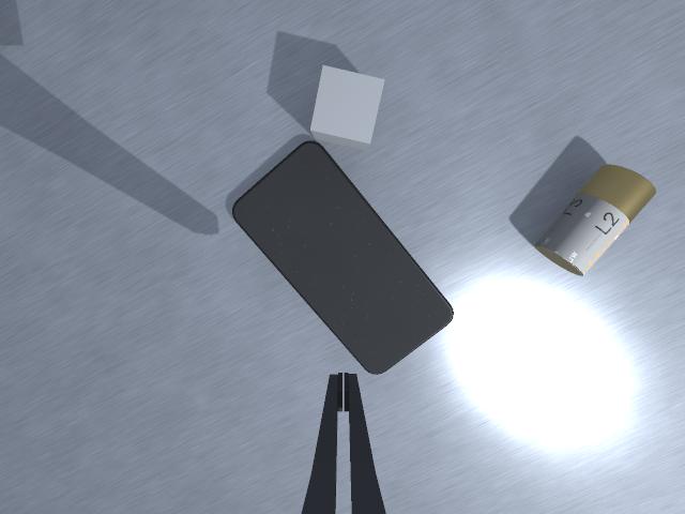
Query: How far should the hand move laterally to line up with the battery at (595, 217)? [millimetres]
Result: To line the gripper up with the battery at (595, 217), it needs to move 146 mm to the right.
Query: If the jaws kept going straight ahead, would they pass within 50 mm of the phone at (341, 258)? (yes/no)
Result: yes
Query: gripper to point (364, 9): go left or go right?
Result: To grasp point (364, 9), the jaws have to slide right.
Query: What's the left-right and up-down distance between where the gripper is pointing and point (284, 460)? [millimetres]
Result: Lining up the fingers on point (284, 460) means moving them 45 mm to the left and 119 mm down.
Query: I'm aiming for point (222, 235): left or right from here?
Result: With respect to the fingers, point (222, 235) is located on the left.
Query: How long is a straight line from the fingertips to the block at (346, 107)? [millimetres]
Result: The straight-line distance between the gripper tips and the block at (346, 107) is 142 mm.
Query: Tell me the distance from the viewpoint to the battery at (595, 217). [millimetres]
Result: The camera's distance to the battery at (595, 217) comes out to 208 mm.
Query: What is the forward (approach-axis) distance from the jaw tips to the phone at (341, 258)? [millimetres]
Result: Depth-wise, along the approach, the phone at (341, 258) lies in front of the fingers by 85 mm.
